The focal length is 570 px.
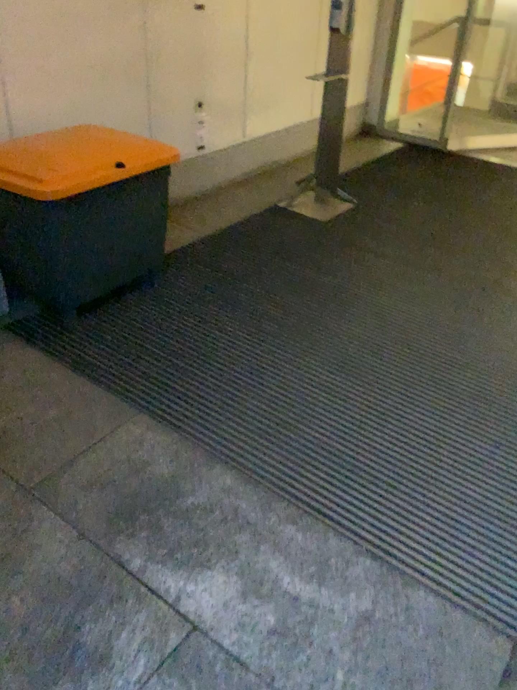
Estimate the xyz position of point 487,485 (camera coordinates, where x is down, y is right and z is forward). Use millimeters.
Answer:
(498, 776, 1929)

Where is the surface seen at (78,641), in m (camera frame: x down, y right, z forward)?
(0.76, -0.45, 1.42)

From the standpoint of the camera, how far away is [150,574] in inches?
62.3

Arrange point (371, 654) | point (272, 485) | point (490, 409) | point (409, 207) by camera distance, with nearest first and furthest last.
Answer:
1. point (371, 654)
2. point (272, 485)
3. point (490, 409)
4. point (409, 207)

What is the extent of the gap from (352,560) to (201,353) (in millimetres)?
1148

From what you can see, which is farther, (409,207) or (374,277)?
(409,207)

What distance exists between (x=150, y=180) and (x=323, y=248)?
1261mm

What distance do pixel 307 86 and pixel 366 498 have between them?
12.5 ft

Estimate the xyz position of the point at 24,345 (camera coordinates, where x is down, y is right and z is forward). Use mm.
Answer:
(32, -1009, 2471)

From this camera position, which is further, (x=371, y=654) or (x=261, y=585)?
(x=261, y=585)

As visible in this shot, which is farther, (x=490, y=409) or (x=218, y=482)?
(x=490, y=409)

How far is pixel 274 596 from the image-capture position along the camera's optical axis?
61.1 inches

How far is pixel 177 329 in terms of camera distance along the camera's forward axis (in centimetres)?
265

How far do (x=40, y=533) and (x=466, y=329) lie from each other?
208 centimetres

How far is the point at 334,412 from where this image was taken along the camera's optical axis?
2211 millimetres

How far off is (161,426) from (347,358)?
89cm

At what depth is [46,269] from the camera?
2.38 metres

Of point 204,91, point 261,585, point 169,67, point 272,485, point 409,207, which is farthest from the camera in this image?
point 409,207

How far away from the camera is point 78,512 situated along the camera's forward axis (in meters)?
1.75

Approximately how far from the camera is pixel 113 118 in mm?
3168

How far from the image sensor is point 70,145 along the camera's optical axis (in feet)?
8.20

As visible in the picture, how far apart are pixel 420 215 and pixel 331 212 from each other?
0.64 m

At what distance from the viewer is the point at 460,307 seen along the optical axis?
2.94m
